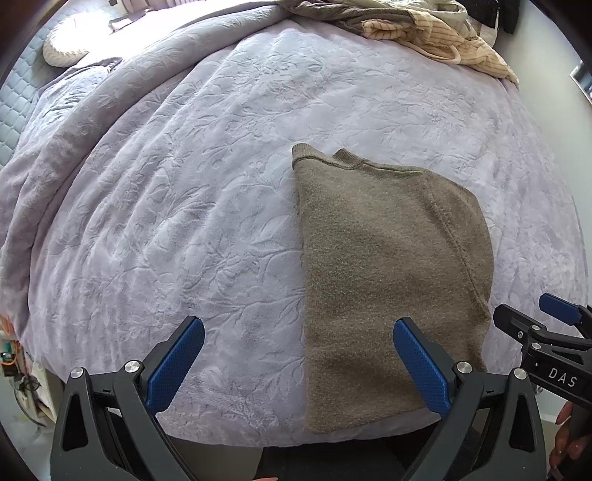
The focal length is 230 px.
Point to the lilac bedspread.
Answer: [185, 207]
